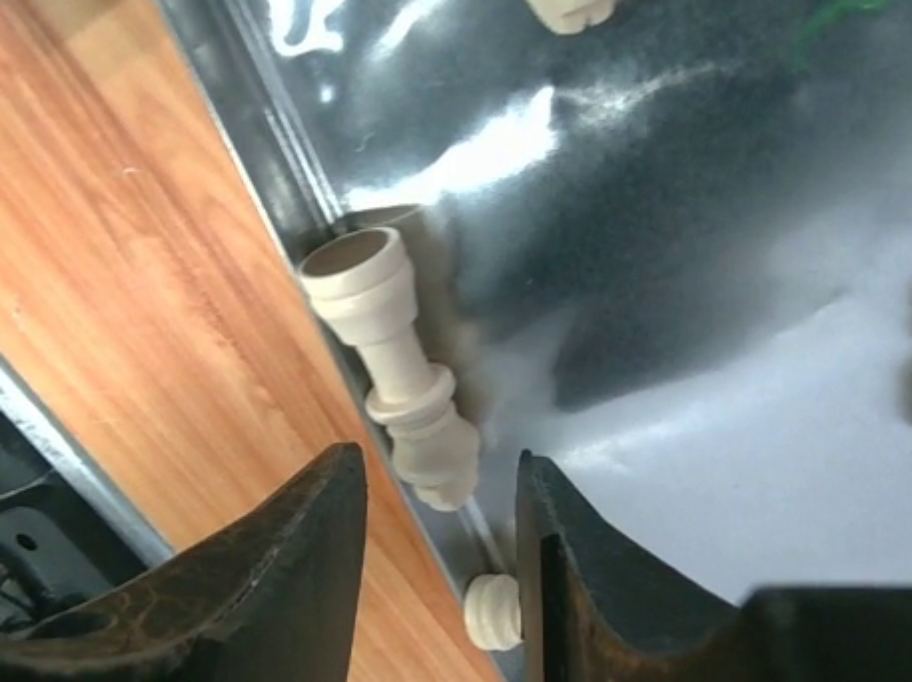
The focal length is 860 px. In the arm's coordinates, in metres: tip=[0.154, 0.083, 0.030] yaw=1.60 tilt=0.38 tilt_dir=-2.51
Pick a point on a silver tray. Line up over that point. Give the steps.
Silver tray: at (699, 180)
Going straight down, the gripper lands at: (445, 446)
Offset right in the picture ≈ 0.038 m
Offset up in the picture ≈ 0.048 m
Picture right, in the arm's axes = (cos(yaw), sin(yaw)) = (cos(1.60), sin(1.60)) = (-0.029, 1.000)
Picture up, in the arm's axes = (-sin(yaw), cos(yaw)) = (-1.000, -0.029)
Move = offset right × picture right + offset up × picture up = 0.038 × (-0.029, 1.000) + 0.048 × (-1.000, -0.029) = (-0.049, 0.037) m
Goal = tip + move = (0.154, 0.083) + (-0.049, 0.037) = (0.105, 0.120) m
Distance to move = √((-0.049)² + 0.037²) = 0.061 m
Lined up before moving (within 0.02 m)? 0.061 ≥ 0.02, so no
